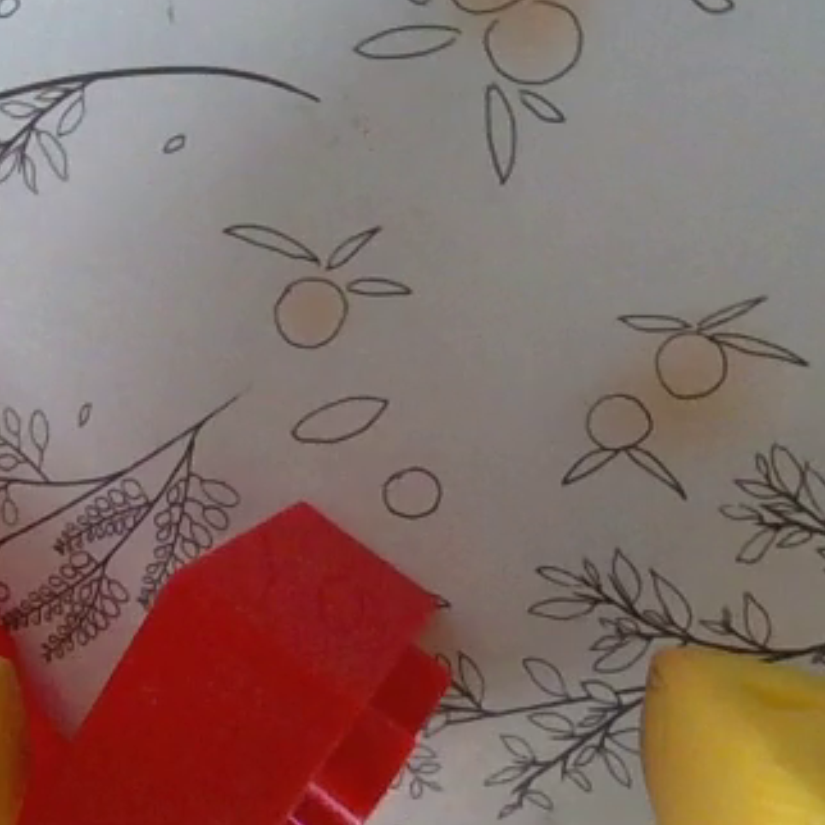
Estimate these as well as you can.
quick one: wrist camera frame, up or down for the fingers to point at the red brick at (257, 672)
Up.
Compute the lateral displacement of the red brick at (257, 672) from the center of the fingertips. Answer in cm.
Left by 0.7 centimetres.
